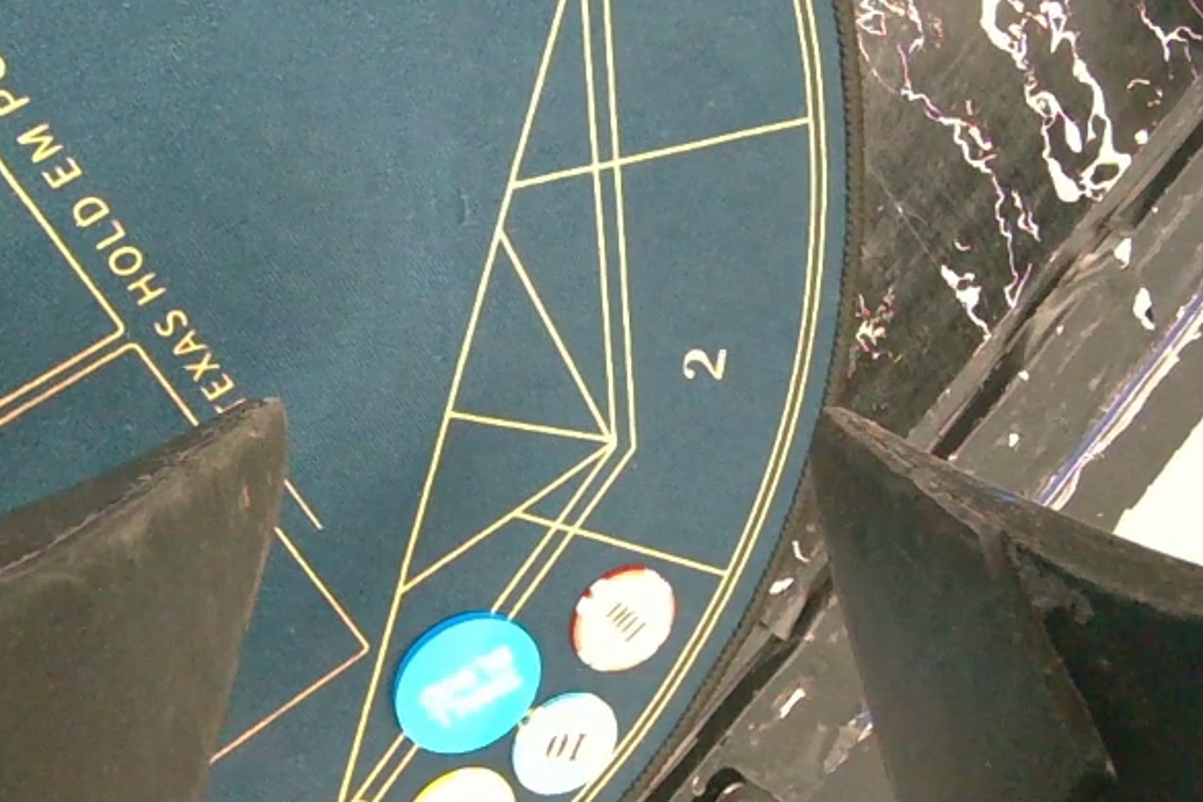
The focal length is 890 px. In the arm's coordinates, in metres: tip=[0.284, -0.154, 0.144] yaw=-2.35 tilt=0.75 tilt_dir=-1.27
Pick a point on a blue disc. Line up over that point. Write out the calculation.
Blue disc: at (467, 681)
Going straight down, the gripper lands at: (379, 289)
Gap right in the image ≈ 0.023 m
Gap up in the image ≈ -0.133 m
Image right, in the arm's axes = (cos(yaw), sin(yaw)) = (cos(-2.35), sin(-2.35)) = (-0.703, -0.711)
Image up, in the arm's axes = (-sin(yaw), cos(yaw)) = (0.711, -0.703)
Move = gap right * image right + gap up * image up = 0.023 * (-0.703, -0.711) + (-0.133) * (0.711, -0.703) = (-0.111, 0.077) m
Target = tip + move = (0.284, -0.154) + (-0.111, 0.077) = (0.173, -0.077) m
Distance to move = sqrt((-0.111)^2 + 0.077^2) = 0.135 m
Already lined up (within 0.02 m)? 0.135 >= 0.02, so no
